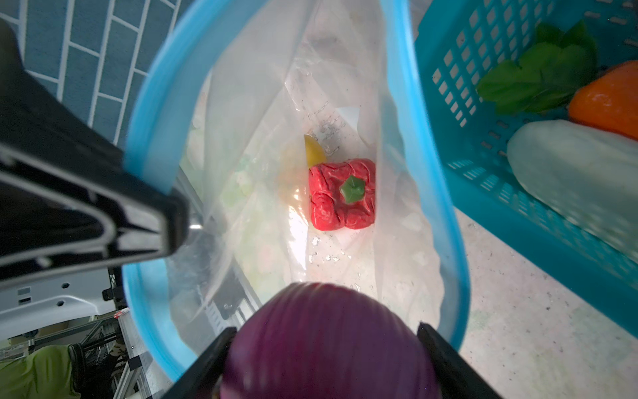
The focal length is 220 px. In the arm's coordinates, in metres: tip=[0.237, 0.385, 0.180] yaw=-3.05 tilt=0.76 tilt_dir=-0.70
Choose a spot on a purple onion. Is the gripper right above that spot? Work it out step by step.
Purple onion: at (328, 345)
Going straight down, the gripper lands at: (321, 337)
Gap right in the picture ≈ 0.019 m
Gap up in the picture ≈ 0.013 m, ignoring height (the point only appears below the landing spot because of the viewpoint)
Picture right, in the arm's axes = (cos(yaw), sin(yaw)) = (cos(-3.05), sin(-3.05)) = (-0.996, -0.091)
Picture up, in the arm's axes = (-sin(yaw), cos(yaw)) = (0.091, -0.996)
Move = gap right * picture right + gap up * picture up = 0.019 * (-0.996, -0.091) + 0.013 * (0.091, -0.996) = (-0.018, -0.015) m
New position = tip + move = (0.237, 0.385) + (-0.018, -0.015) = (0.219, 0.370) m
Distance to move = sqrt((-0.018)^2 + (-0.015)^2) = 0.023 m
Lined up (within 0.02 m)? 0.023 >= 0.02, so no
